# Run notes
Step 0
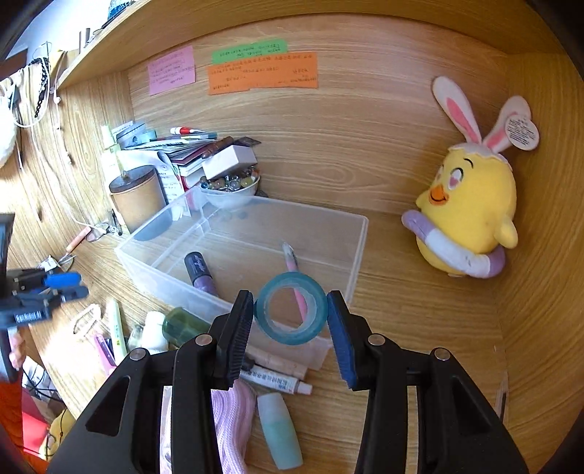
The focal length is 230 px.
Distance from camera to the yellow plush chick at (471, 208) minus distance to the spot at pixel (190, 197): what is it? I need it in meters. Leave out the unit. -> -0.127
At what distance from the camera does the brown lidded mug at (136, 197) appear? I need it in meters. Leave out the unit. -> 0.294
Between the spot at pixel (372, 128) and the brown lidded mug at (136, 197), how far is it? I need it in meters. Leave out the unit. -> 0.385
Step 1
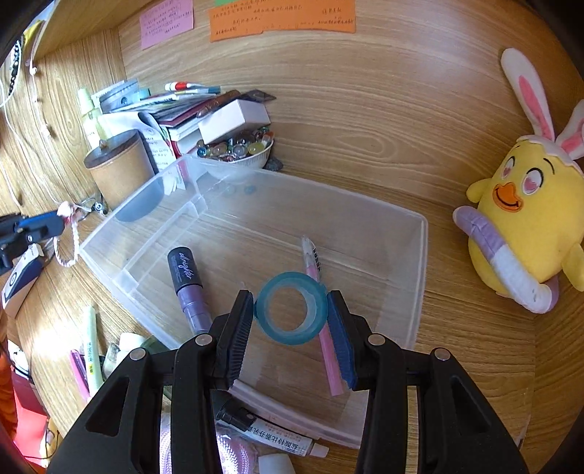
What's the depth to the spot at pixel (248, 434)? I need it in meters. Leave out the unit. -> 0.109
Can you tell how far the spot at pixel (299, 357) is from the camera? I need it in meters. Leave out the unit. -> 0.158
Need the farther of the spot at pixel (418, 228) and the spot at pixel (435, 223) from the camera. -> spot at pixel (435, 223)
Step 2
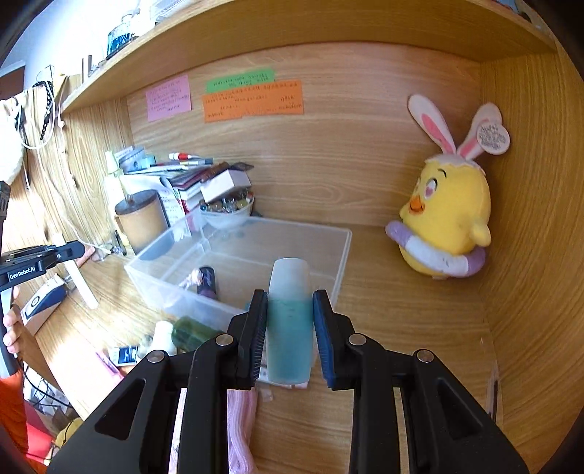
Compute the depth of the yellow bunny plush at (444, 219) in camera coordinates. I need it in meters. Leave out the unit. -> 0.225
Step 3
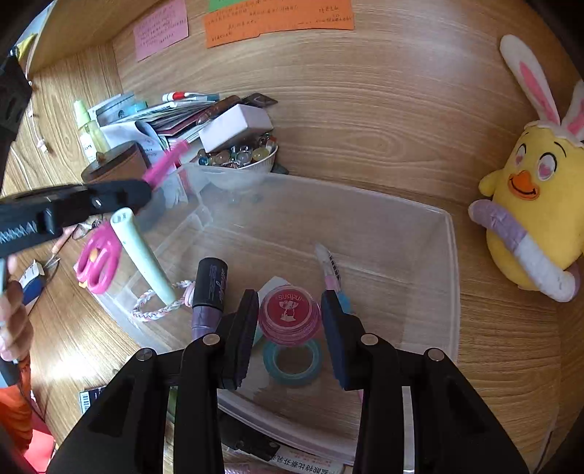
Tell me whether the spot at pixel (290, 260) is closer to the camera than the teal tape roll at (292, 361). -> no
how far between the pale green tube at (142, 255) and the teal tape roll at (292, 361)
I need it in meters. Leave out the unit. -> 0.127
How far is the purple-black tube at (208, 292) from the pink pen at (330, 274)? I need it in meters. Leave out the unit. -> 0.098
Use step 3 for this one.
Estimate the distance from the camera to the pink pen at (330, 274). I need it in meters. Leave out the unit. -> 0.183
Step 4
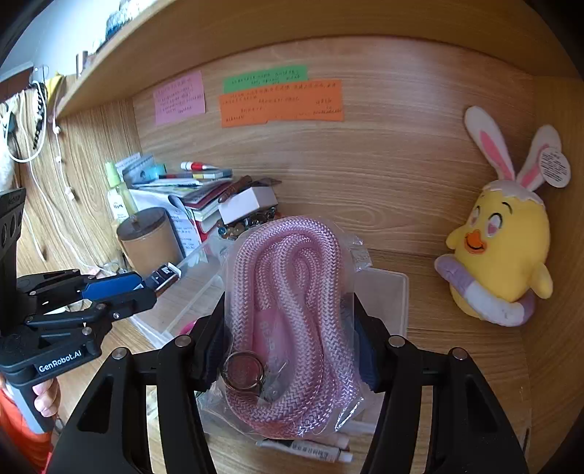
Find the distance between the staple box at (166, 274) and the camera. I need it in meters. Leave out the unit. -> 0.171
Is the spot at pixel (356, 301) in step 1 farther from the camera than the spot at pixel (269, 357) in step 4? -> yes
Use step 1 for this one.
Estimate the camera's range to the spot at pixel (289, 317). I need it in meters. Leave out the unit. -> 0.180
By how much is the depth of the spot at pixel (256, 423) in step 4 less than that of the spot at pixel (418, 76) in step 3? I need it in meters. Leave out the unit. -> 0.101
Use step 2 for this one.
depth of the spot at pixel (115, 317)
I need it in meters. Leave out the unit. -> 0.257
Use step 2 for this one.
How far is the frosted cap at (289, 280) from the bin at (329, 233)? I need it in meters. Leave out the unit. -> 0.181
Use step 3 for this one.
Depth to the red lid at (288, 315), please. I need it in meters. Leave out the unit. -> 0.109
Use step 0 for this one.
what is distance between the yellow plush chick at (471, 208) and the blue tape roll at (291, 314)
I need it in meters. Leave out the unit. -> 0.233
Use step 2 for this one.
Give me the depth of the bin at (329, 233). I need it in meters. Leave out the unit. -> 0.290
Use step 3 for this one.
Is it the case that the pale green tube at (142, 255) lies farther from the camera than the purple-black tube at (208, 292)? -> no
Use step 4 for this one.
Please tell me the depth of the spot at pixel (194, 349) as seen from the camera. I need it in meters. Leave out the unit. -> 0.072
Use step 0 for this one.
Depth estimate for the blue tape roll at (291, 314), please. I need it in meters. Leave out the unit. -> 0.234
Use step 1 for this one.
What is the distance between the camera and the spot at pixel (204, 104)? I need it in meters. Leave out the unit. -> 0.253
